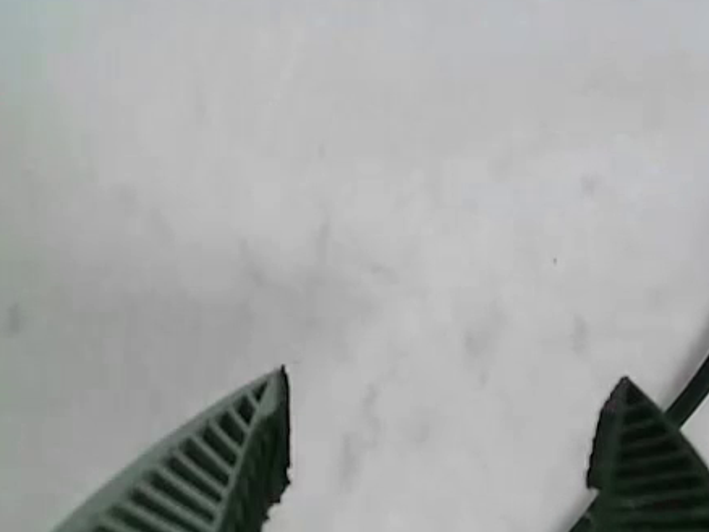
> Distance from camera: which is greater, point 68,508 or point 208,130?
point 208,130
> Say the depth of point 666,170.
~0.22 meters
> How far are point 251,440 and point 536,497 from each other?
~0.12 meters
